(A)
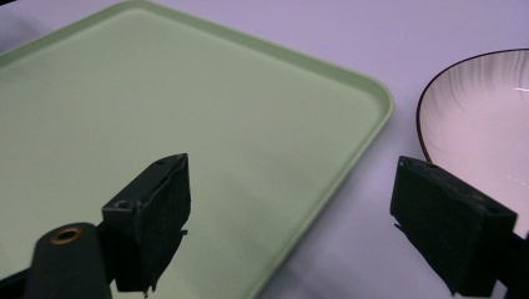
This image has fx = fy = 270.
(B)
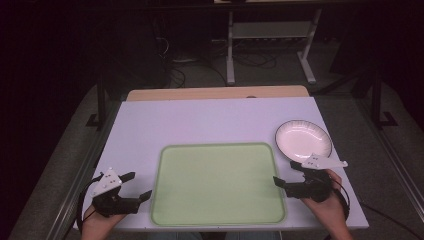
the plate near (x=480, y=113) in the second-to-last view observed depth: 189 mm.
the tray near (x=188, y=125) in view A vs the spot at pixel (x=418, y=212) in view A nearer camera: The spot at pixel (x=418, y=212) in view A.
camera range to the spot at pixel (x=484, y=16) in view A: 275 mm.
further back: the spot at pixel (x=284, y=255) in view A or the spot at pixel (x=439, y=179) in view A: The spot at pixel (x=284, y=255) in view A.
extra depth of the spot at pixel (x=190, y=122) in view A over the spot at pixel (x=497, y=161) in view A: 49 mm.
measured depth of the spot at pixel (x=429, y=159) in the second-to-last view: 142 mm.
